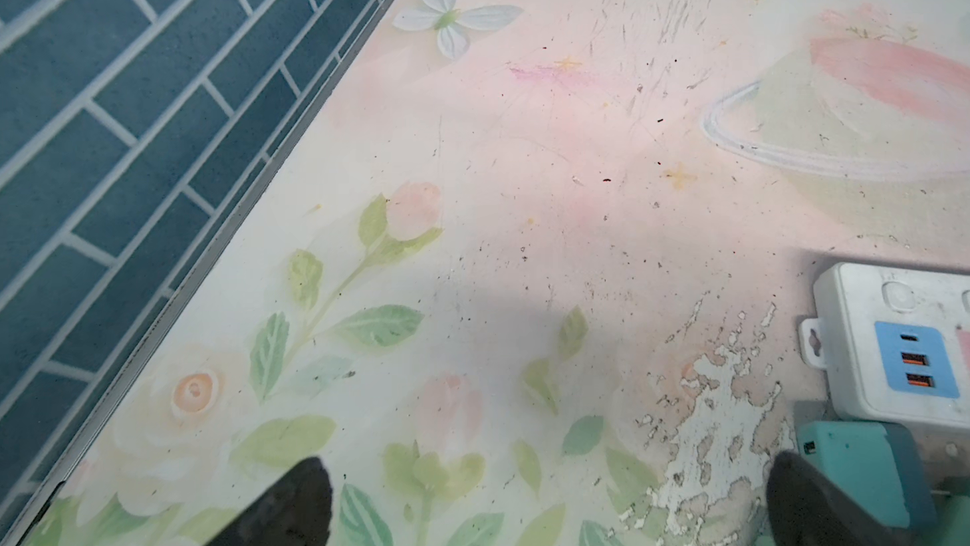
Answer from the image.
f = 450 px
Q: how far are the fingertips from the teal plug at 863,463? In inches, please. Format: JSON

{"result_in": 8.2}

